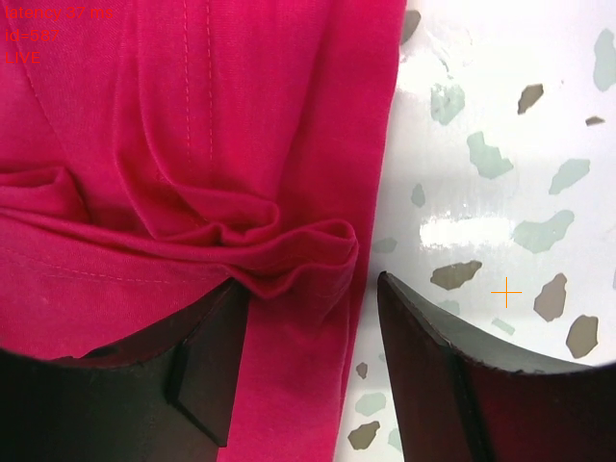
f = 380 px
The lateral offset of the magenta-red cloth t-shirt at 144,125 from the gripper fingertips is 5.3 cm to the left.
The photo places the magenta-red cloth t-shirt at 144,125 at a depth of 12.0 cm.
